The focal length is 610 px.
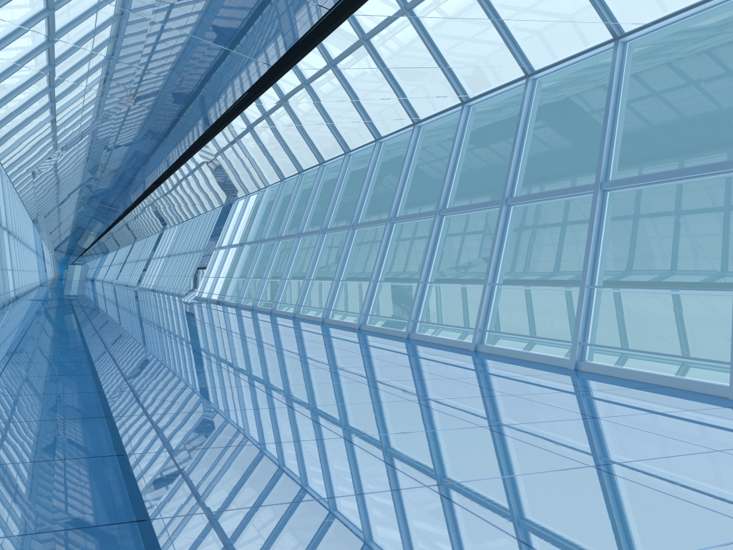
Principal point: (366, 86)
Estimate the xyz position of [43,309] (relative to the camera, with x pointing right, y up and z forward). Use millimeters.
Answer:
(-8287, -5715, 15540)

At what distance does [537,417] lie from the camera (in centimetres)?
439

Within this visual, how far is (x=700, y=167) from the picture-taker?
269 inches

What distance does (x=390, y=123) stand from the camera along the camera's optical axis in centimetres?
1359

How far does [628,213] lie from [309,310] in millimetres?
31437

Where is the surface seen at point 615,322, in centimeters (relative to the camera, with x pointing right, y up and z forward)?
(1945, -1849, 4740)

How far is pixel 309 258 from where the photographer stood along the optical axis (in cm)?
3385

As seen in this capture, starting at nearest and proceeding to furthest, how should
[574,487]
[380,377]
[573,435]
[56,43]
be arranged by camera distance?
1. [574,487]
2. [573,435]
3. [380,377]
4. [56,43]

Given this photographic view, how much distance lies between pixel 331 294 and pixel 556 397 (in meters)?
9.67

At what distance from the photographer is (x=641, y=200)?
5182 centimetres

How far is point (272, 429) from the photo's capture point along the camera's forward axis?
148 inches

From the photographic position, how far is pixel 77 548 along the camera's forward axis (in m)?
2.04

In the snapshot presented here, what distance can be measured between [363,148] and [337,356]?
9291mm

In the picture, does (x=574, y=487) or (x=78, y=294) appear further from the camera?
(x=78, y=294)

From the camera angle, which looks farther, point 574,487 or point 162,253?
point 162,253

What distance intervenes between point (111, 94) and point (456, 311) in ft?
109

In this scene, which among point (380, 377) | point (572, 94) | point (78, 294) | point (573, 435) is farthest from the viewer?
point (572, 94)

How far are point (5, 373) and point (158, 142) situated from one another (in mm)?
8054

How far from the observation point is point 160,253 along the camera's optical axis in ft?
132

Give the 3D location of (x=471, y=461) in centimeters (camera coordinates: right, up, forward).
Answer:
(56, -199, 321)

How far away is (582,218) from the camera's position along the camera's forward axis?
1927 inches

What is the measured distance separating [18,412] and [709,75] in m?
62.7

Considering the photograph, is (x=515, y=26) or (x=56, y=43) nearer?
(x=515, y=26)
